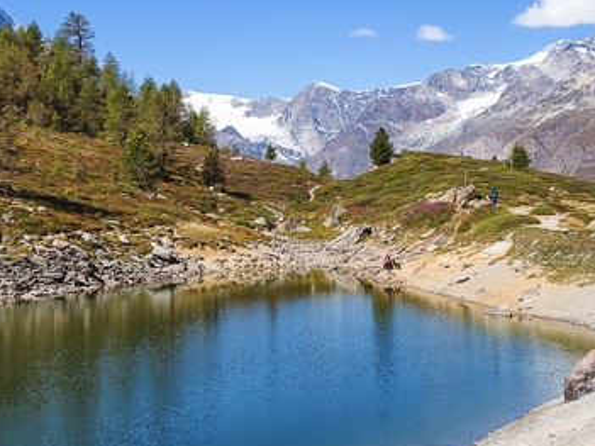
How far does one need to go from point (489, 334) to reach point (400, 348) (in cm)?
917

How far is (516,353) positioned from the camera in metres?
54.0

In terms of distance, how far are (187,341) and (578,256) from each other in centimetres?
4286

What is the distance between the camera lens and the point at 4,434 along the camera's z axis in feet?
109

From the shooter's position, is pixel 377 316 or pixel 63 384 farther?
pixel 377 316

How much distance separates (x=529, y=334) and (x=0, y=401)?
41.5 m

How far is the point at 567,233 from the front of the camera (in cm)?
8339

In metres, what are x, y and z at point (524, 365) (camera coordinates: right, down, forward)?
(14.75, 9.38, 50.30)

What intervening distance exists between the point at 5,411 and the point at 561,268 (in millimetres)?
59268

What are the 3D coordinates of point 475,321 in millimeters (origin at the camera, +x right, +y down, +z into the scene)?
(15836, 8888, 68335)

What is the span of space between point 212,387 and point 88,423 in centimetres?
1003

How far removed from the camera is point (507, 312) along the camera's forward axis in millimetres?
71683

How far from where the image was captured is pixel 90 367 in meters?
47.7

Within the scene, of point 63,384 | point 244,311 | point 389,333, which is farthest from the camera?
point 244,311

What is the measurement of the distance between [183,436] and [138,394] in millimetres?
8473

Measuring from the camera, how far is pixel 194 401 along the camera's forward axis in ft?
134

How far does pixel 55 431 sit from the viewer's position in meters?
34.0

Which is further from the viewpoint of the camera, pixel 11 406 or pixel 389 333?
pixel 389 333

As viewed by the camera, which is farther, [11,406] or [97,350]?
[97,350]

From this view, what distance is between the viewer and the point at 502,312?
71.9 meters

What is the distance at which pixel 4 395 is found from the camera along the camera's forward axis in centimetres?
3991

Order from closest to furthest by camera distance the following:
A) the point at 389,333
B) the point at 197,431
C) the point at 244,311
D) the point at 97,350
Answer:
the point at 197,431
the point at 97,350
the point at 389,333
the point at 244,311

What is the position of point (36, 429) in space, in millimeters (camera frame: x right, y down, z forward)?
(-12871, 10212, 34207)
